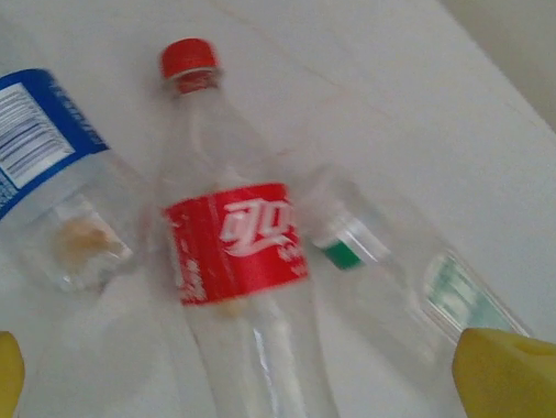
Prompt: To keep the blue-labelled bottle near x=9, y=150 from colliding with the red-labelled bottle near x=234, y=248, which sideways direction in the image should it not be moved, left or right? Format: JSON
Response: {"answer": "right"}

Prompt: If a laser pointer held at the blue-labelled bottle near x=9, y=150 put its dot on the red-labelled bottle near x=234, y=248, in which direction across the image was it shining, right or left? Format: JSON
Response: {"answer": "right"}

Prompt: In a coordinate system for this image where y increases upward, would the red-labelled bottle near x=234, y=248 get a higher y value than the blue-labelled bottle near x=9, y=150? Format: JSON
Response: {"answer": "no"}

